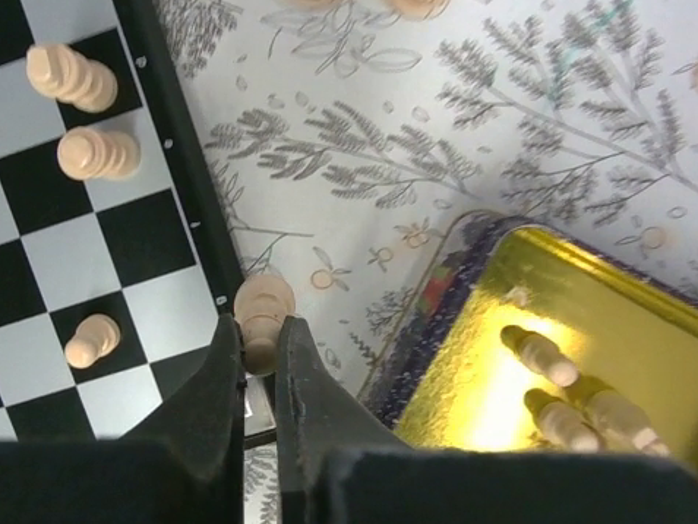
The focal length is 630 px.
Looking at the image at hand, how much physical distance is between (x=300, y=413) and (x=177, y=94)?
0.584ft

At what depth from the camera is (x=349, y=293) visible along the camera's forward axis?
26.5cm

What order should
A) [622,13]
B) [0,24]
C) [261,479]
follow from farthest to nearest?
[622,13] > [0,24] > [261,479]

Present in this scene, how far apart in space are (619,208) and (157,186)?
0.606 ft

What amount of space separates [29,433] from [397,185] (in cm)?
18.1

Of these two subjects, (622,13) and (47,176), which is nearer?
(47,176)

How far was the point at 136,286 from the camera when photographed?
0.240 m

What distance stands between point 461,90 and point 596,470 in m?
0.238

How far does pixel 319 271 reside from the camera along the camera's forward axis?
0.262 m

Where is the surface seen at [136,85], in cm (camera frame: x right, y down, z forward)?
(-8.0, -6.6, 22.9)

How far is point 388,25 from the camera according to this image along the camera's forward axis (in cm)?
25.0

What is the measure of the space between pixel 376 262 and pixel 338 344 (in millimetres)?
38

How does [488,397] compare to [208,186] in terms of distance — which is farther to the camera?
[488,397]

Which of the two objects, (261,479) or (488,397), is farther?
(488,397)

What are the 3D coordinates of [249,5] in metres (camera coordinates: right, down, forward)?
(-0.039, -0.101, 0.244)

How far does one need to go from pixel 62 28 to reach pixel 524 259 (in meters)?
0.201

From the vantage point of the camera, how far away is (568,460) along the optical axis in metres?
0.035

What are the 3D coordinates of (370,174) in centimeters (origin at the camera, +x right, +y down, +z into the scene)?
(0.8, -3.5, 25.8)

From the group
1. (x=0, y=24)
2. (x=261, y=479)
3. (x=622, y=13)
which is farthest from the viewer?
(x=622, y=13)

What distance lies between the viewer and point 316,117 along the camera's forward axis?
25.3cm

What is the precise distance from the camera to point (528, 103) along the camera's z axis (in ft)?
0.852

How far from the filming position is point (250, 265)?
259mm

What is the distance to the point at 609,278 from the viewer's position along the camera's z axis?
0.870 feet
